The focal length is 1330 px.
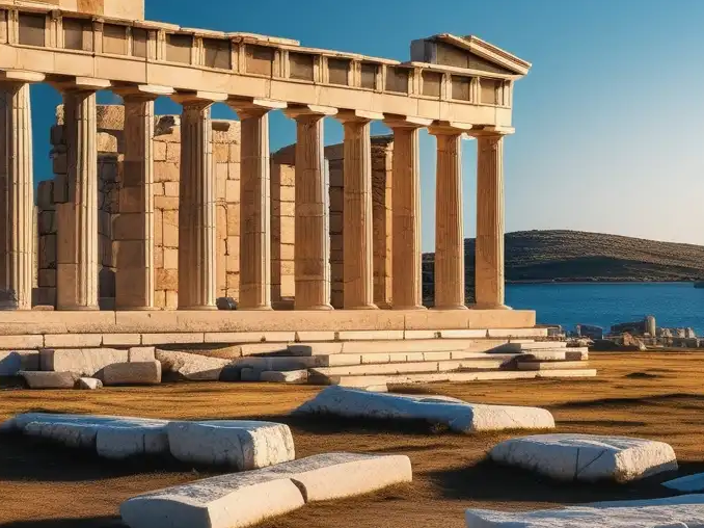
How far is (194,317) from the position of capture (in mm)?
29286

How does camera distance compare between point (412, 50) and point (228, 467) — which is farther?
point (412, 50)

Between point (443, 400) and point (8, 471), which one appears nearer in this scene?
point (8, 471)

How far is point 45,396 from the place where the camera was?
22450 mm

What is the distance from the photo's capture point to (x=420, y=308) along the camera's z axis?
1358 inches

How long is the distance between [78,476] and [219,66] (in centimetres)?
1750

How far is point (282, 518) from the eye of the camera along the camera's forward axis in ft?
37.0

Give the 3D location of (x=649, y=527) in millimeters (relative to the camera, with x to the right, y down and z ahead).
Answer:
(1980, 1750, 8990)

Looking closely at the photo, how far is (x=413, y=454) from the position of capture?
1516 cm

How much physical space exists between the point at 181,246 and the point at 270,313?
2564mm

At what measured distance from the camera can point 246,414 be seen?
64.3 feet

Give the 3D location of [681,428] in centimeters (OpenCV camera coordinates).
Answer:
(454, 226, 1857)

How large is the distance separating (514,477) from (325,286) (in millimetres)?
19098

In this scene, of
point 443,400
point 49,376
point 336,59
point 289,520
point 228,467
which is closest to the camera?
point 289,520

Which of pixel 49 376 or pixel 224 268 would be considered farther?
pixel 224 268

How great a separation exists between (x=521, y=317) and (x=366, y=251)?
5.07 m

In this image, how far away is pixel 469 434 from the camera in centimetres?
1657

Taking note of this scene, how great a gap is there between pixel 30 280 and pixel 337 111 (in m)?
9.29

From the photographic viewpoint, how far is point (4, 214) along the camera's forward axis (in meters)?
27.4

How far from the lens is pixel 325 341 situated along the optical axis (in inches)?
1210

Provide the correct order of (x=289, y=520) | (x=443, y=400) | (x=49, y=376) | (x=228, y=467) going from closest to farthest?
(x=289, y=520) → (x=228, y=467) → (x=443, y=400) → (x=49, y=376)

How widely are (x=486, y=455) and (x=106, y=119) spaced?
22.6m

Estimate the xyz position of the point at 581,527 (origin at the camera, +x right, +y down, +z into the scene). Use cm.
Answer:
(153, 175, 896)
